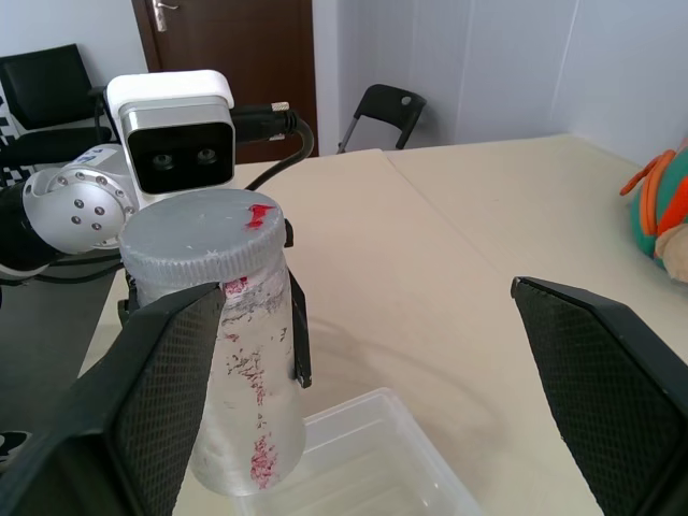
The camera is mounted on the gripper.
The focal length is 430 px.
Give a pixel on a red dab, and its distance along the optical axis in cm.
(259,215), 15 centimeters

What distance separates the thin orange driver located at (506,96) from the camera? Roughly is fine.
I can't tell, because I don't see any thin orange driver.

